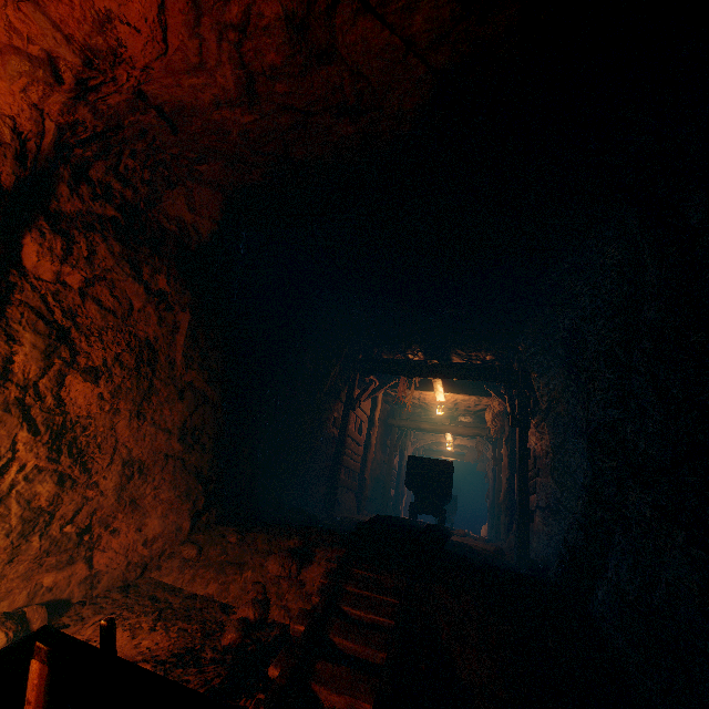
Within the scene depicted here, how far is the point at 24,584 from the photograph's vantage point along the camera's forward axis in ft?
10.5

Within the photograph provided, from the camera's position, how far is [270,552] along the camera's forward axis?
3949mm

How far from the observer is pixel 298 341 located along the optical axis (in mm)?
7336

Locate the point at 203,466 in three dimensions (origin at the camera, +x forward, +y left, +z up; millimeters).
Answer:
(4605, 1965, -1461)

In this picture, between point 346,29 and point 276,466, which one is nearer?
point 346,29

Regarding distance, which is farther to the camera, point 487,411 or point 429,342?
point 487,411

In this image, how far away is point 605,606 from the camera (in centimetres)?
308

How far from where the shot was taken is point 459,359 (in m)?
9.50

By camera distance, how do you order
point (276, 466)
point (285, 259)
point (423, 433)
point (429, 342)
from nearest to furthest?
point (285, 259) < point (276, 466) < point (429, 342) < point (423, 433)

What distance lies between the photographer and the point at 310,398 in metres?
8.30

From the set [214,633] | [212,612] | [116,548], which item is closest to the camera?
[214,633]

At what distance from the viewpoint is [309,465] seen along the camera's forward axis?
9250mm

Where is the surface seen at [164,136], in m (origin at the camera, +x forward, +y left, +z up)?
(3.29, 1.76, 2.02)

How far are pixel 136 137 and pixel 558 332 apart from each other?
672 cm

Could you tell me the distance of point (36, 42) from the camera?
6.71 ft

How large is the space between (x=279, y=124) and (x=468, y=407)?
38.7ft

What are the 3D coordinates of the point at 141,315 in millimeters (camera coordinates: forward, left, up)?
(3871, 2329, 429)

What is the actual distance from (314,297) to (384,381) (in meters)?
4.85

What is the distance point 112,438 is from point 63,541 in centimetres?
100

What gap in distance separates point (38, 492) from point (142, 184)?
311cm

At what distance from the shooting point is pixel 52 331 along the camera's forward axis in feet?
10.4

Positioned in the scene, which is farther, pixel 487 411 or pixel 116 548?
pixel 487 411

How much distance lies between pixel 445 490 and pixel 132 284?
7055 mm
